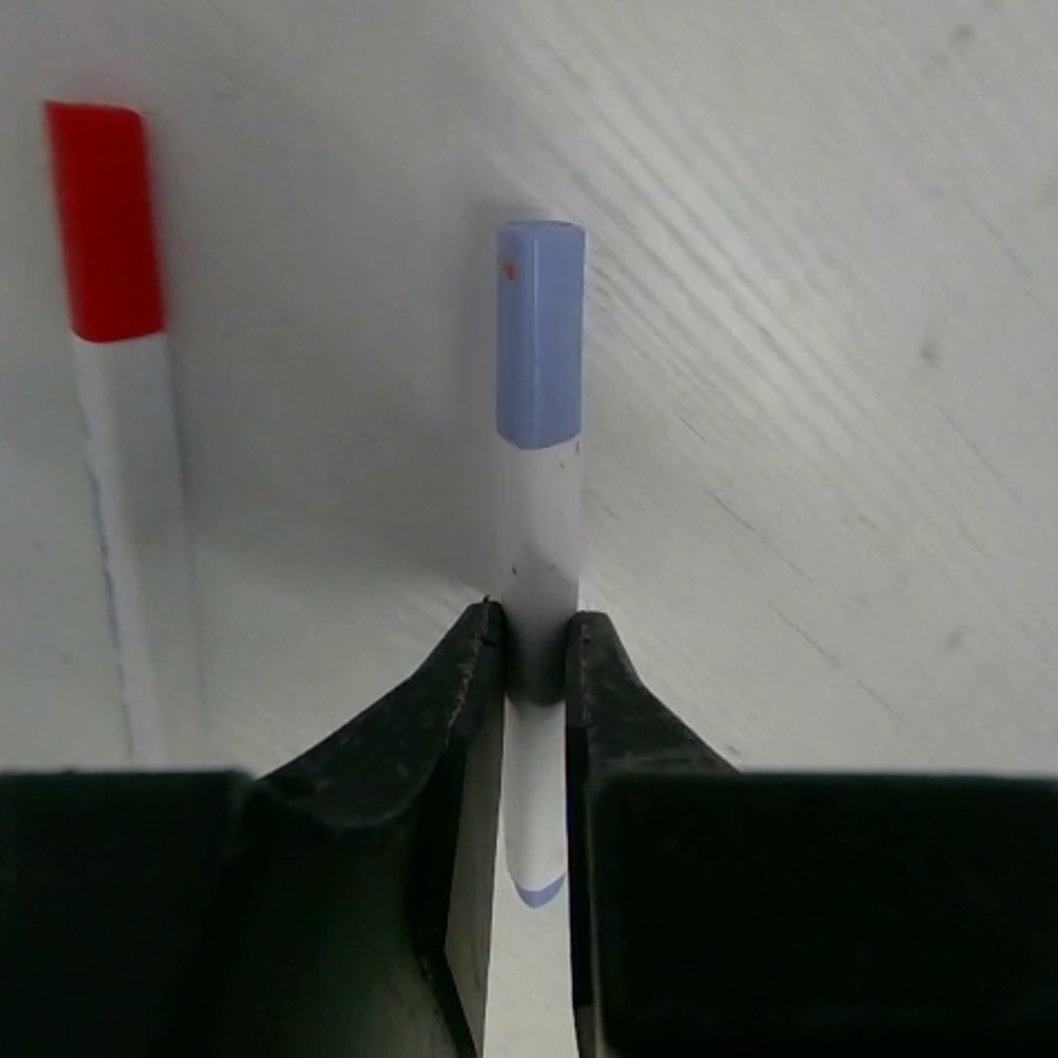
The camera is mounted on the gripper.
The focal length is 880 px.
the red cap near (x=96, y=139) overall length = 3.1 centimeters
